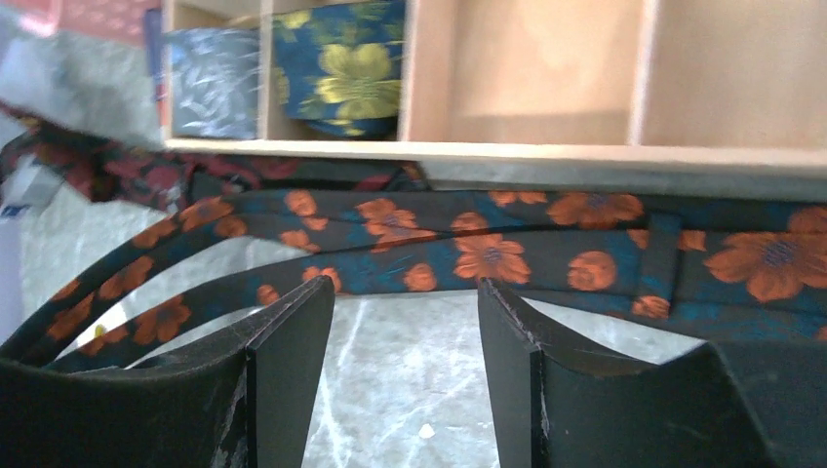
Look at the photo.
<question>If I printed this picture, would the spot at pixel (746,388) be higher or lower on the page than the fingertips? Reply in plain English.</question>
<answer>The spot at pixel (746,388) is lower in the picture.</answer>
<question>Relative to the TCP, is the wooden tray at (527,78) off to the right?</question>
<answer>yes</answer>
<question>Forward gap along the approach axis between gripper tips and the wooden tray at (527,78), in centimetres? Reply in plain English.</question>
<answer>Approximately 13.4 cm.</answer>
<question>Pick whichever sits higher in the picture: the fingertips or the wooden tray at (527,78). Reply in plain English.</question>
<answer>The wooden tray at (527,78) is higher in the picture.</answer>
